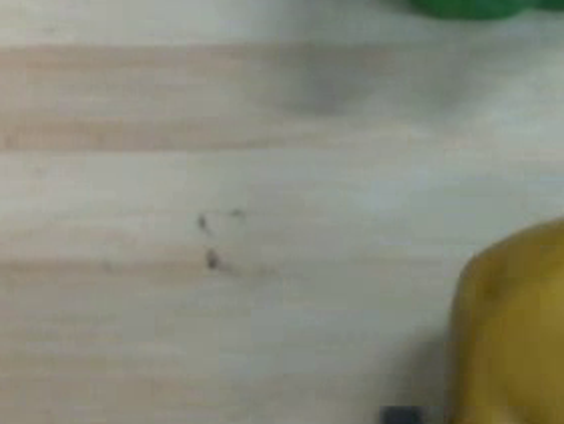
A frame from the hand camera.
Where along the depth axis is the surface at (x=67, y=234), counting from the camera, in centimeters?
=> 25.2 cm
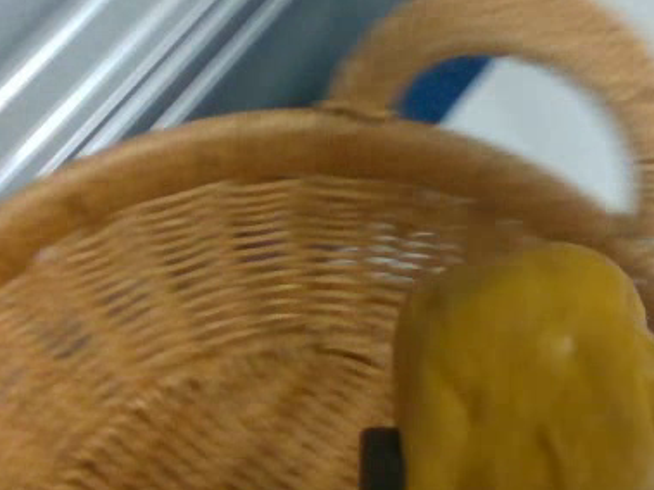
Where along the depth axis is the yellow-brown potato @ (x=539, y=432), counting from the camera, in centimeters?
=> 15.2 cm
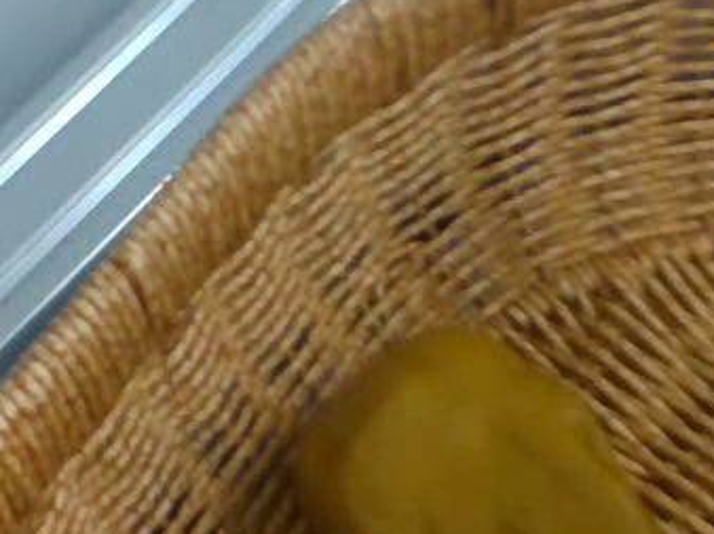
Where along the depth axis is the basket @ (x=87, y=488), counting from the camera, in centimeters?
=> 22.7 cm
